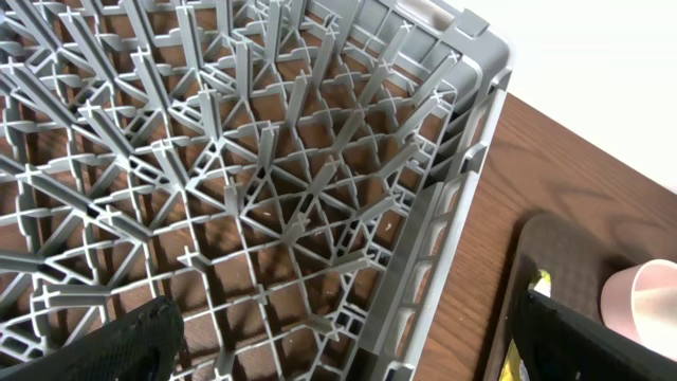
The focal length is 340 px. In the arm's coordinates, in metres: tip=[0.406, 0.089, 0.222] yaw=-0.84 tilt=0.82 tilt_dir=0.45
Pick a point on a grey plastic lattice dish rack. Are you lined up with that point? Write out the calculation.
Grey plastic lattice dish rack: pixel (245, 139)
Where the gripper would land if it went straight down: (266, 306)
Error right in the image ≈ -0.031 m
Error up in the image ≈ 0.153 m
Image right, in the arm's axes = (cos(yaw), sin(yaw)) = (cos(-0.84), sin(-0.84)) = (0.667, -0.745)
Image up, in the arm's axes = (-sin(yaw), cos(yaw)) = (0.745, 0.667)
Move = error right × image right + error up × image up = -0.031 × (0.667, -0.745) + 0.153 × (0.745, 0.667) = (0.093, 0.125) m
Goal = tip + move = (0.406, 0.089) + (0.093, 0.125) = (0.499, 0.214) m
Length of the move = √(0.093² + 0.125²) = 0.156 m
Lined up (within 0.02 m)? 0.156 ≥ 0.02, so no
